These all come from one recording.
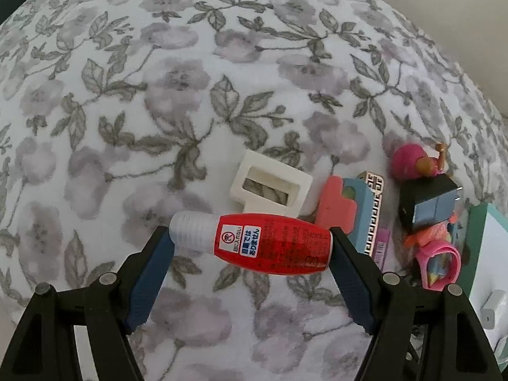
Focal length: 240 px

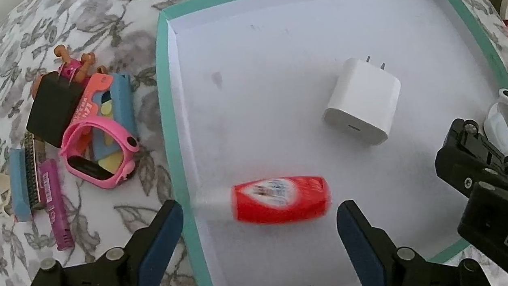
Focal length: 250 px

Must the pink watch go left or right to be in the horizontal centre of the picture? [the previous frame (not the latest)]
left
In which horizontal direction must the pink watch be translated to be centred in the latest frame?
right
